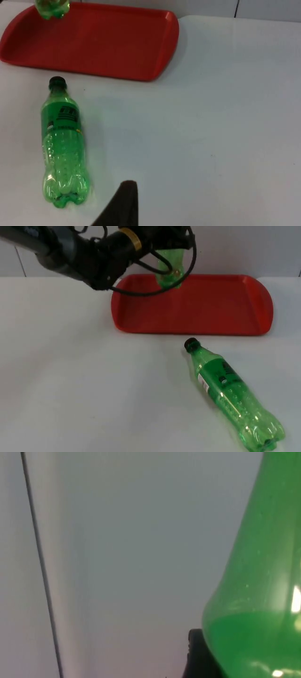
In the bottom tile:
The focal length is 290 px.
Operator: Compute the depth of the spot at (x=62, y=585) in camera coordinates. Reply in plain English.
Robot: Somewhere near 23.6 cm.
Operator: In the actual world, the spot at (x=168, y=661) is how far from the spot at (x=83, y=486)? Reply in plain English.
Robot: ~19.7 cm
Operator: how far between the spot at (x=175, y=593) and the spot at (x=62, y=585)
Reply in plain English.
Robot: My estimate is 10.4 cm.
Operator: Say how far the spot at (x=13, y=657) is from the spot at (x=25, y=549). Reply in plain English.
Robot: Around 8.3 cm.
Operator: The spot at (x=13, y=657) — depth? Reply in plain English.
Robot: About 22.0 cm from the camera.
Operator: What's the camera depth reading for the spot at (x=168, y=661)? Reply in plain English.
Robot: Roughly 31.2 cm from the viewpoint.
